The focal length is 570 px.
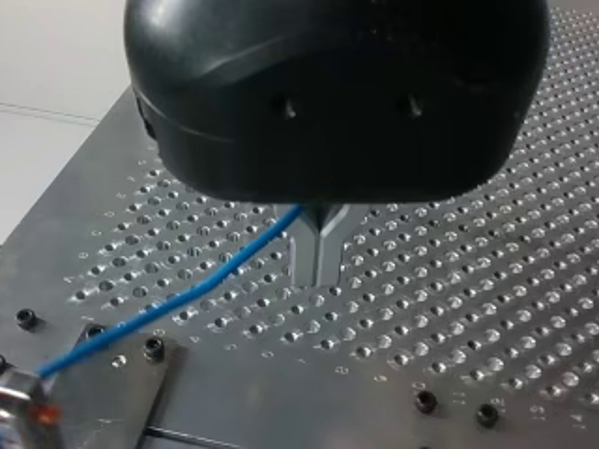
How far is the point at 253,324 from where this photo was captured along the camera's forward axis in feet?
1.034

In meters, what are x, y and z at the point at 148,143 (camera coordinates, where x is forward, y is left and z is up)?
(0.432, 0.115, 0.062)

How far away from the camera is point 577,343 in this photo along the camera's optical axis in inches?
13.07

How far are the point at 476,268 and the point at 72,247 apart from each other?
0.254 metres

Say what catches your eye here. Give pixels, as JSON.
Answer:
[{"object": "blue cable", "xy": [178, 300]}]

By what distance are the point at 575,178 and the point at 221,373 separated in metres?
0.324

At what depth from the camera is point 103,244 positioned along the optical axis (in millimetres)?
347

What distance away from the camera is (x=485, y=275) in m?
0.365

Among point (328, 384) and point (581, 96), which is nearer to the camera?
point (328, 384)

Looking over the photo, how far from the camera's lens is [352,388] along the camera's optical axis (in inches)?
11.52

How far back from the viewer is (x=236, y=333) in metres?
0.309

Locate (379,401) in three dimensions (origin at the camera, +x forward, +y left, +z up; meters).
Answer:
(0.289, -0.040, -0.090)

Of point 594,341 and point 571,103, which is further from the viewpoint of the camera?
point 571,103

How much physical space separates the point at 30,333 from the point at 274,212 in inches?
6.66

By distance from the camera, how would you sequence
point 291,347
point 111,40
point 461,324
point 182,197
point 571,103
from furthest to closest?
point 111,40, point 571,103, point 182,197, point 461,324, point 291,347

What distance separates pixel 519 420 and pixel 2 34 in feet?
5.206

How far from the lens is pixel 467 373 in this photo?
1.008 feet

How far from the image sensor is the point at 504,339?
1.077 feet
